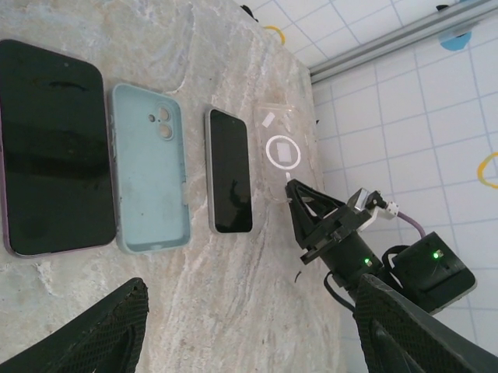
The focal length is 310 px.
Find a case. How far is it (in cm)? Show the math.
Location: (152, 209)
Edges: (146, 90), (154, 250)
Span in pixels = √((154 − 146)² + (250 − 90)²) = 160 px
Real span ≈ 15.2 cm
Depth = focal length × real span / span in pixels = 310 × 15.2 / 160 = 29.4 cm
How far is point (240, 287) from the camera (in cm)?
35.7
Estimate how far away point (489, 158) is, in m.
0.512
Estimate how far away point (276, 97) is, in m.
0.515
